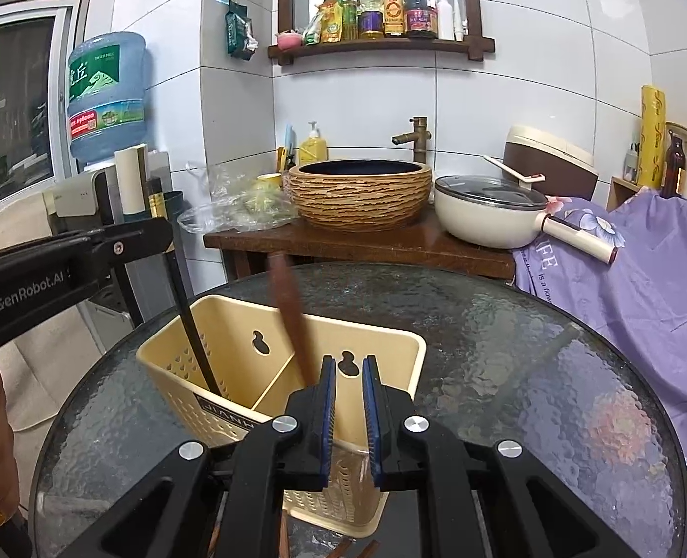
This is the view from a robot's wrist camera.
**What distance is the point at [214, 105] from the camera at? I need it in centimeters. Number only.**
72.3

**So how far away from us is the cream basket at [387, 338] in this picture? I need it in centimeters. Number only.**
15.4

**If I'm looking through this camera, how far away is the point at [359, 132]? I need it in centimeters. Number only.**
98.3

**Are the camera and the wooden spoon at [287, 307] separated by more than 10 centimetres? (Y/N)**
Y

**Is the point at [259, 312] more in the foreground than the point at [143, 446]? (Y/N)**
Y

**Find the depth of the point at [521, 436]. I need it in centimeters. Number only.**
23.4

